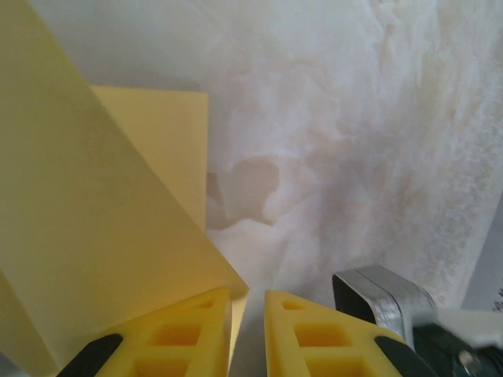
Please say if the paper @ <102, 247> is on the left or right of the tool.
left
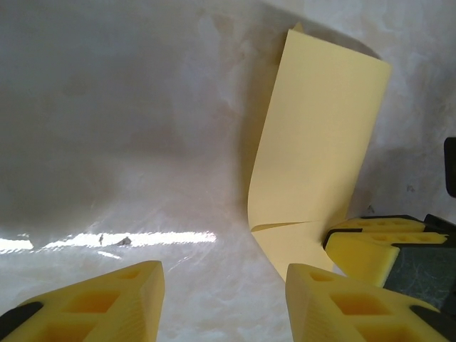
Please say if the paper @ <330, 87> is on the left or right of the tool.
right
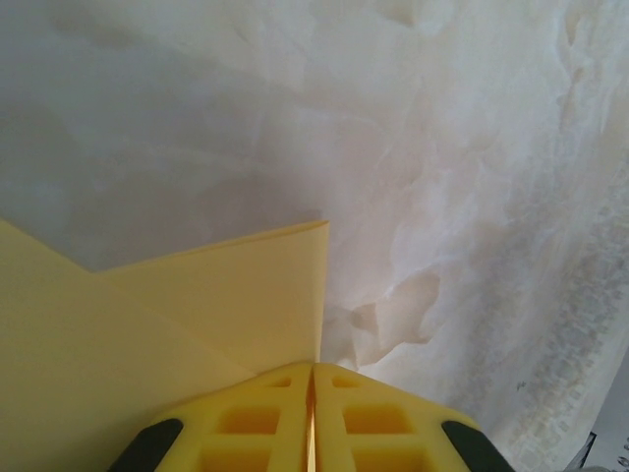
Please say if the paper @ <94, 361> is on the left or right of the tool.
left
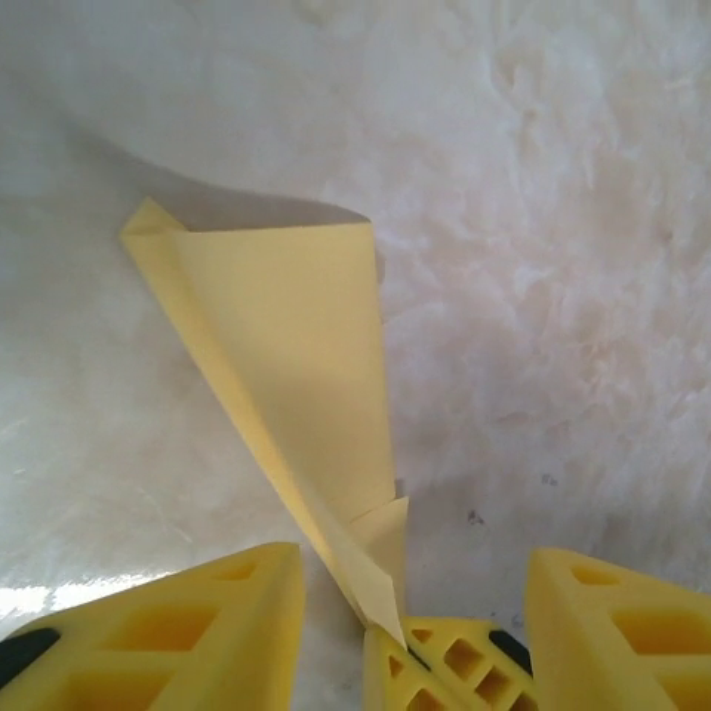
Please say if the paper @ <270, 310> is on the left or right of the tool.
left
